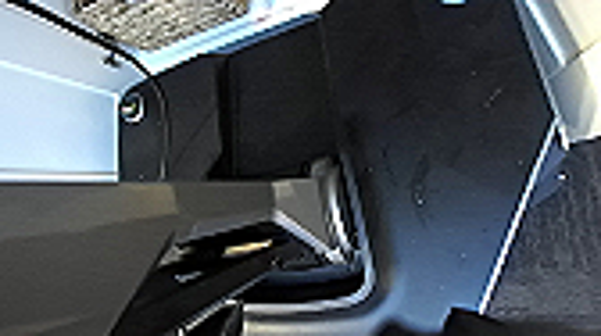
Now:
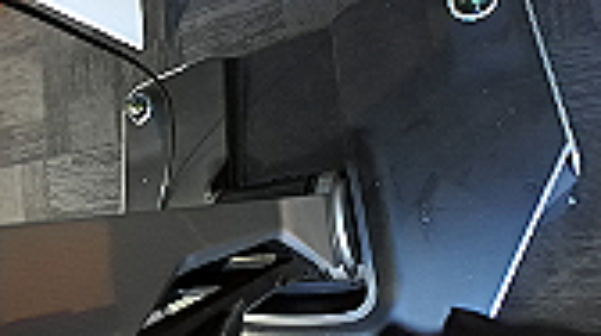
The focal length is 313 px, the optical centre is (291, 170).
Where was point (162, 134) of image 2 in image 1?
[156, 131]
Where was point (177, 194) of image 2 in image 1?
hidden
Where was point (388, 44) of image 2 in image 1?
[375, 31]
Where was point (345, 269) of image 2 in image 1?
[341, 252]
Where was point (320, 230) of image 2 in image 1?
[315, 213]
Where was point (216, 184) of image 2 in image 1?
[212, 174]
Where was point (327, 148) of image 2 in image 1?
[320, 137]
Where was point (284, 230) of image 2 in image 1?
[279, 212]
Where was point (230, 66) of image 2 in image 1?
[222, 62]
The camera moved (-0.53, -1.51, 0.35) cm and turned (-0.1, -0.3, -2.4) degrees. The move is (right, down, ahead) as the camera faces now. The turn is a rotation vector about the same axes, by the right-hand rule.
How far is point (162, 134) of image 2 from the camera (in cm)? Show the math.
Match in image 1: (156, 131)
Lens distortion: small
Without the rotation = (156, 131) rotated by (0.1, 0.3, 2.4) degrees = (160, 125)
Shift in y = 125 − 134 = -9 px, too small to triangulate
Estimated depth ≈ 54.7 cm
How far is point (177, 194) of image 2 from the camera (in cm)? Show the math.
Match in image 1: hidden, so can't triangulate
Estimated depth ≈ 51.3 cm
